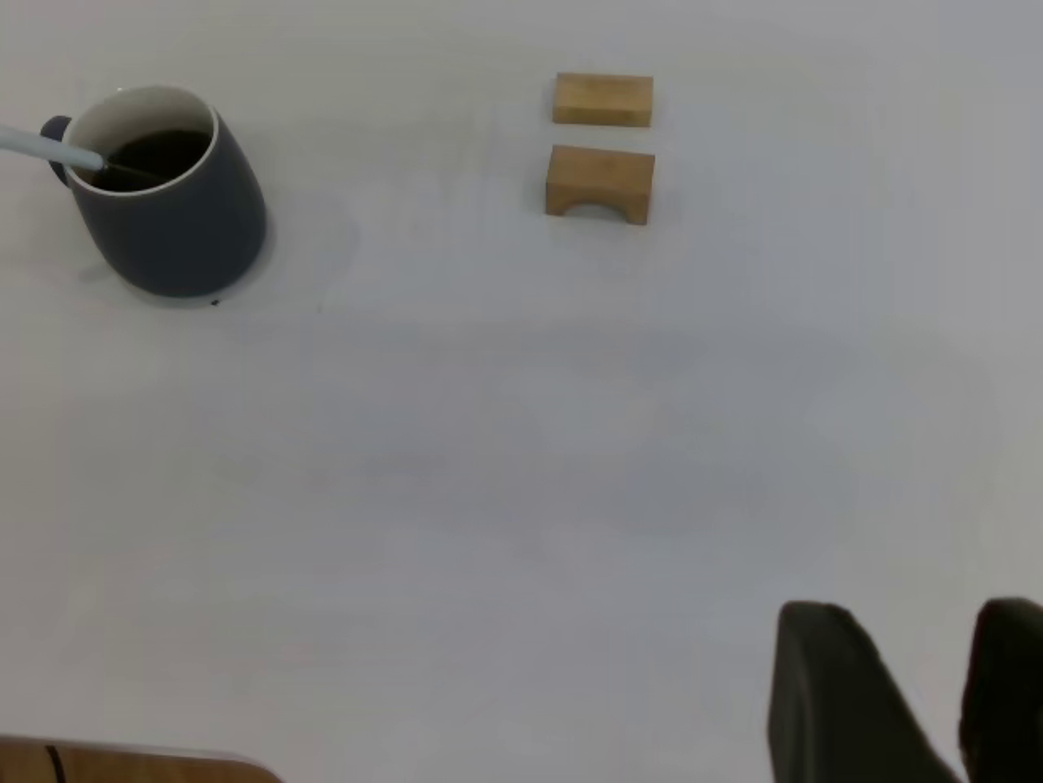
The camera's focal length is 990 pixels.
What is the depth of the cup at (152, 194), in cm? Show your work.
True size ≈ 8.7 cm
Edges: (90, 230), (239, 145)
Size in the image = sqrt((239 - 90)^2 + (230 - 145)^2) = 172 px
Distance = focal length * true size / size in the image = 990 * 8.7 / 172 = 50.1 cm
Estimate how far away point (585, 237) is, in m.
0.568
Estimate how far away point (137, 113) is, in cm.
52.8
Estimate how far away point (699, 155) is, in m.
0.594
